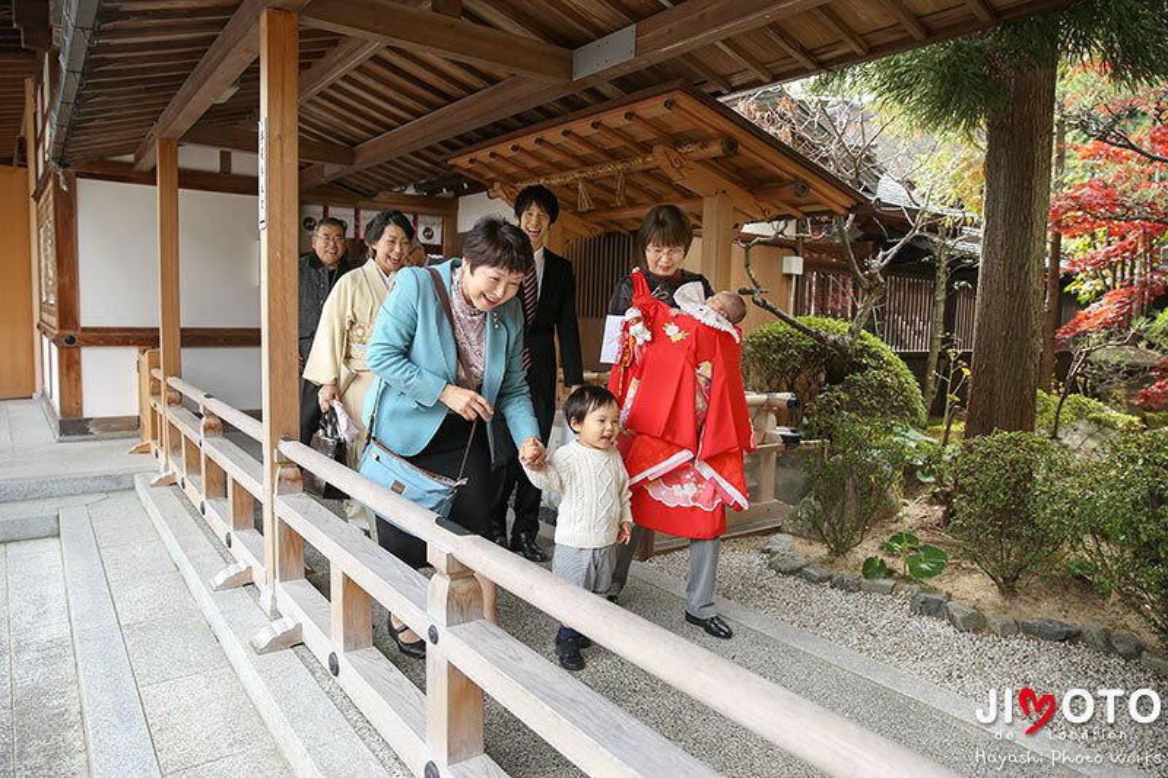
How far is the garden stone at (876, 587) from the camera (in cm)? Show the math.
Opposite edges: (859, 581), (896, 581)
Actual size ≈ 23.2 cm
Apparent size = 896 − 859 = 37 px
Focal length ≈ 770 px
Depth = focal length × actual size ÷ apparent size = 770 × 23.2 ÷ 37 = 482.8 cm
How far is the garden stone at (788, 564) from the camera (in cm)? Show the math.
Opposite edges: (771, 558), (804, 568)
Actual size ≈ 22.9 cm
Apparent size = √((804 − 771)² + (568 − 558)²) = 34 px
Depth = focal length × actual size ÷ apparent size = 770 × 22.9 ÷ 34 = 518.6 cm
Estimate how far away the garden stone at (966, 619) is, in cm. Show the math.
Opposite edges: (946, 612), (986, 626)
Actual size ≈ 24.1 cm
Apparent size = √((986 − 946)² + (626 − 612)²) = 42 px
Depth = focal length × actual size ÷ apparent size = 770 × 24.1 ÷ 42 = 441.8 cm
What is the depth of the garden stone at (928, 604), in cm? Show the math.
Opposite edges: (909, 601), (946, 608)
Actual size ≈ 21.8 cm
Apparent size = √((946 − 909)² + (608 − 601)²) = 38 px
Depth = focal length × actual size ÷ apparent size = 770 × 21.8 ÷ 38 = 441.7 cm
